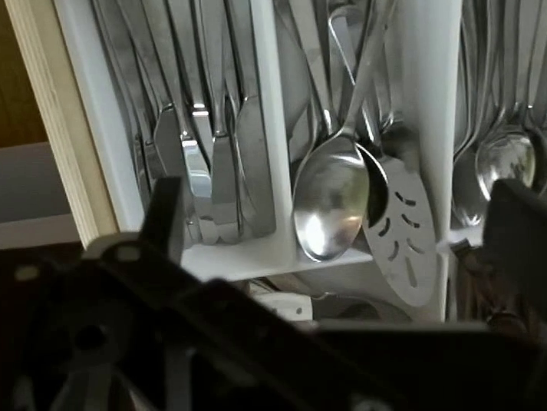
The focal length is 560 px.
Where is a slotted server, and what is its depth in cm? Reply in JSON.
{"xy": [406, 235], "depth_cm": 42.3}
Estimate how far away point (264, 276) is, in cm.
46.3
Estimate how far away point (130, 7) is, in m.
0.359
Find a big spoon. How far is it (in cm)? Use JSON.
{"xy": [329, 195], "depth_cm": 40.2}
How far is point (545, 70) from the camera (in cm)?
39.8
